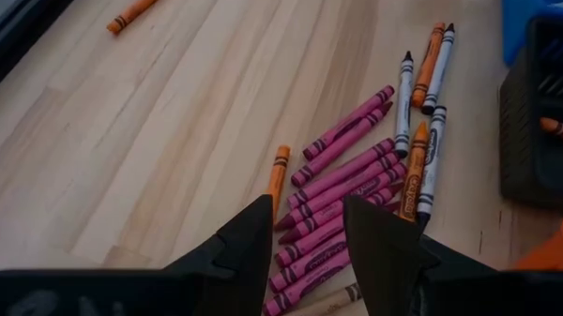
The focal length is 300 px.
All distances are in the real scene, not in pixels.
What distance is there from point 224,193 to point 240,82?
0.291 feet

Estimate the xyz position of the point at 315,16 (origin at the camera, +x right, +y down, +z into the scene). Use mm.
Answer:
(30, -122, 260)

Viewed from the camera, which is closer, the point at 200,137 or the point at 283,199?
the point at 283,199

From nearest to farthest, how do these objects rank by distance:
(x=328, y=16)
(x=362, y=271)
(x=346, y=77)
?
(x=362, y=271) → (x=346, y=77) → (x=328, y=16)

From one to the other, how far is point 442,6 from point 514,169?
0.165 m

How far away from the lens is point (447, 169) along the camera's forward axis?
0.641 feet

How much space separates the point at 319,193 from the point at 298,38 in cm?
13.5

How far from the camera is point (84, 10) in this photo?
0.901ft

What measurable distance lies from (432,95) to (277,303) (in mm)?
171

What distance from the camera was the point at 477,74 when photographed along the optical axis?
22.6 centimetres

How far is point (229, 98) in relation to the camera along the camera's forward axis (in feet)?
0.743

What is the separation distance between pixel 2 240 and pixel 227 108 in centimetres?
16.3

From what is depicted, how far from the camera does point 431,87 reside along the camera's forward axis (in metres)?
0.216

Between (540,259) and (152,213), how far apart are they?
20.9 cm

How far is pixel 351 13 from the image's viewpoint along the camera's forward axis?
25.9 centimetres

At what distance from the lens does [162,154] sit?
0.687ft

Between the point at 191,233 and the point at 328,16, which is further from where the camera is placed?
the point at 328,16

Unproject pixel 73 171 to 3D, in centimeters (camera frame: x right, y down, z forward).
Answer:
(-14.1, 0.9, 20.7)

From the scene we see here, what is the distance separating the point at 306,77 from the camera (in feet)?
0.762

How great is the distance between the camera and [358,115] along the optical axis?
209mm

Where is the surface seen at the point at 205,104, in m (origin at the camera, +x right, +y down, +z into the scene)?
(-0.056, -0.040, 0.225)

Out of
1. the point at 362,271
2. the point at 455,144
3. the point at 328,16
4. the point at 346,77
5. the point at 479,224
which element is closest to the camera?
the point at 362,271
